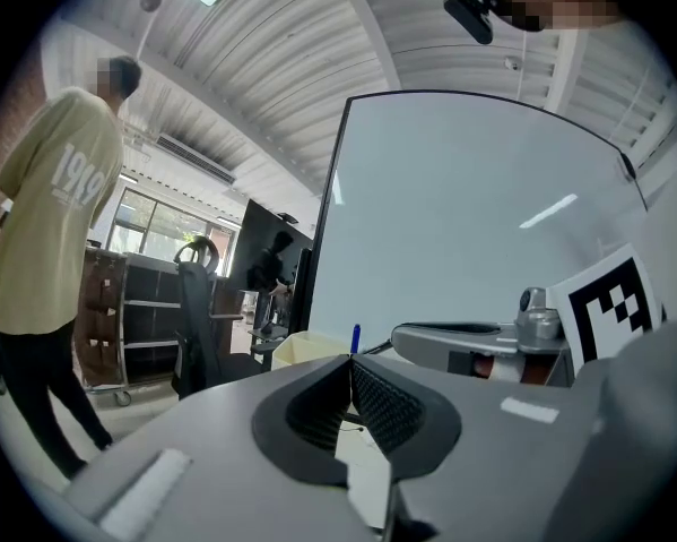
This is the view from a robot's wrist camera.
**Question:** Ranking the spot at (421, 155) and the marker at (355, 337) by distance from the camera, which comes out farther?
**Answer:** spot at (421, 155)

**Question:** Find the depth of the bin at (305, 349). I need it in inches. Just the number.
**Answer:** 10.4

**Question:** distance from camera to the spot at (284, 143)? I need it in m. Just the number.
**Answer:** 1.992

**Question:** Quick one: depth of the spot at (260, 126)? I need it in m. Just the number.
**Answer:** 1.696

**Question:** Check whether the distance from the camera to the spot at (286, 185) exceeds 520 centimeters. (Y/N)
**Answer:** N

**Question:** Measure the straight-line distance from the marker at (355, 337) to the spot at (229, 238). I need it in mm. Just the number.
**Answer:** 4888

